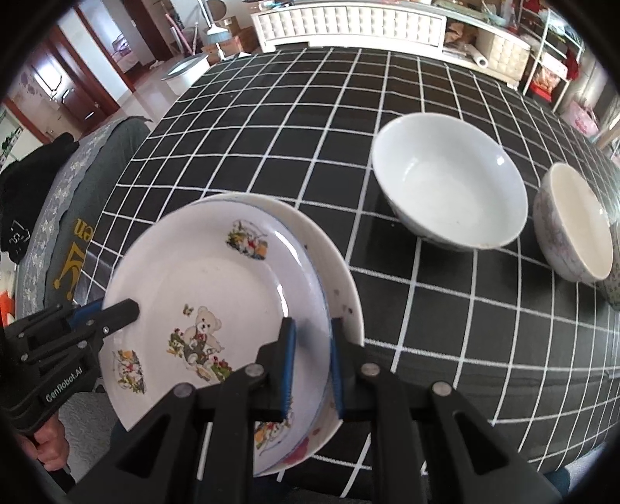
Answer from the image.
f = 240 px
Does the surface at column 252, row 294 sit beyond the 30 centimetres mark from the camera? Return JSON.

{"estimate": false}

What's the depth of the surface at column 289, row 290 in this frame (cm)? No need to be exact. Return JSON.

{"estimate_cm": 13}

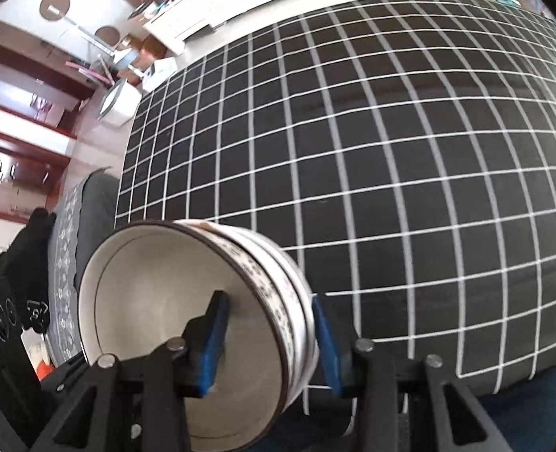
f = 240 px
Does the surface at column 190, row 309 sit beyond the 19 centimetres mark from the camera? Return JSON.

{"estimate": false}

What's the depth of the surface at column 194, row 46 in this frame (cm)? No need to be exact. Return JSON.

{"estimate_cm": 120}

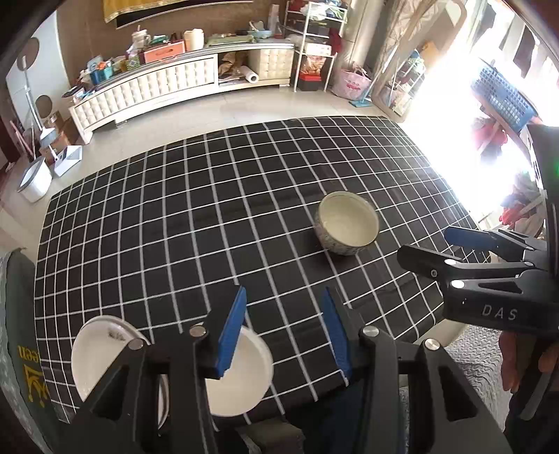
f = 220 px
Does the surface at column 125, row 361 sit beyond the 9 centimetres mark from the camera? Return JSON.

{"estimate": false}

What's the depth of the surface at column 379, row 241 in this frame (cm)? No need to be exact. Return JSON.

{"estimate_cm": 37}

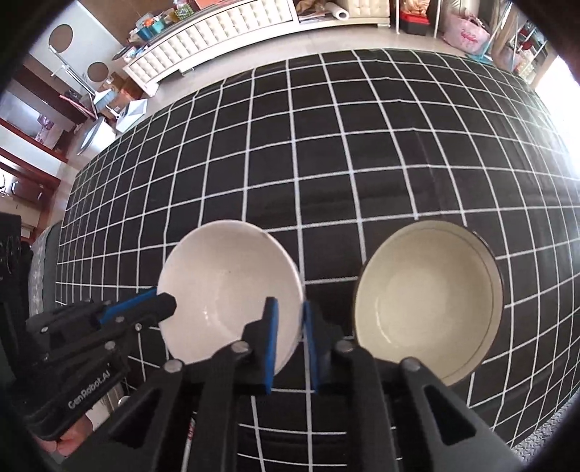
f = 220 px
Does the surface at column 249, row 259 sit beyond the 9.8 centimetres mark from the camera? Return JSON.

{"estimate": true}

What's the depth of the surface at column 295, row 81 in this frame (cm)? No need to be exact. Return JSON.

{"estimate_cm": 23}

